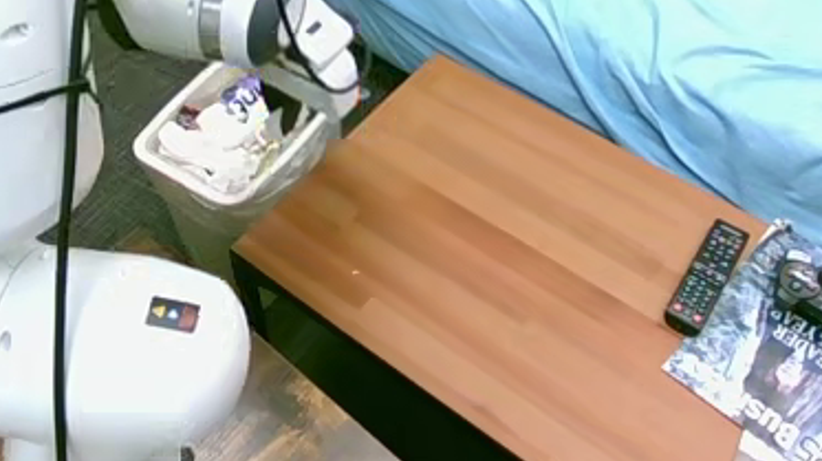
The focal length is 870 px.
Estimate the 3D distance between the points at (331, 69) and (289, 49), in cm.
11.4
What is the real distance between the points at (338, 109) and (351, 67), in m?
0.048
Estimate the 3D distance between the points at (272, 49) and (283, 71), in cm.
17.5
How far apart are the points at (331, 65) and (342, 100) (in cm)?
4.6
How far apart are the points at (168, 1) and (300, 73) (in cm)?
21.0
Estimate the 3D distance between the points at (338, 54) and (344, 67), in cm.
2.0
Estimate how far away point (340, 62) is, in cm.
91.9
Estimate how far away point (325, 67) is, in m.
0.909
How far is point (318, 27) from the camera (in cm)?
90.5
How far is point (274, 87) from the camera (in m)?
1.010
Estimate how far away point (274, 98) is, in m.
1.026
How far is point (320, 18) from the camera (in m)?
0.913
